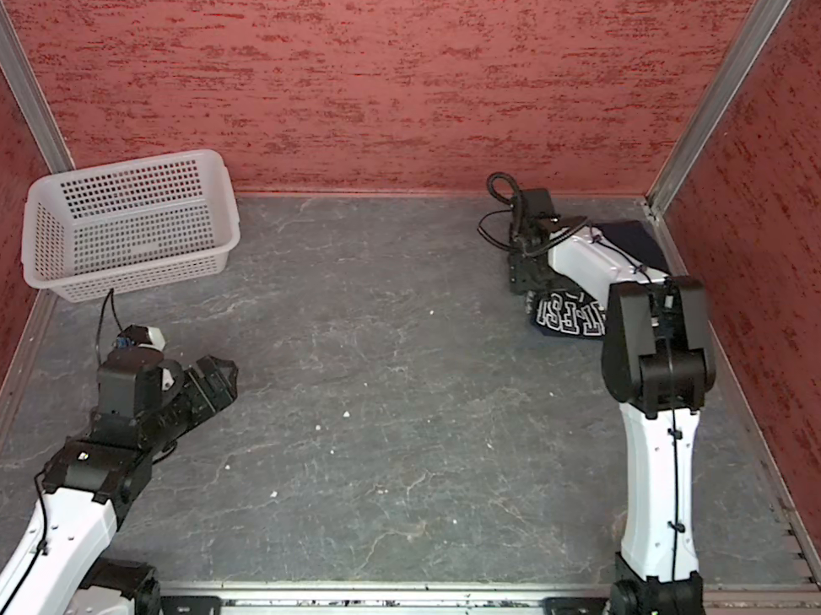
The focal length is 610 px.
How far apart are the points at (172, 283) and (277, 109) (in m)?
0.366
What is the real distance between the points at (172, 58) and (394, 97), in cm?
38.8
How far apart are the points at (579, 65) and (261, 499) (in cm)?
86.3
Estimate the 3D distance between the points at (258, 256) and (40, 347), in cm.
40.2
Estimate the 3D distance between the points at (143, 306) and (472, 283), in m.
0.590
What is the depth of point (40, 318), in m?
1.096
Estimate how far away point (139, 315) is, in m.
1.057
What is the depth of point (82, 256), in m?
1.133
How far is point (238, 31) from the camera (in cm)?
98.4
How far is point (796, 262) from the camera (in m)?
0.909
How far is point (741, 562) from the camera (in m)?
0.817
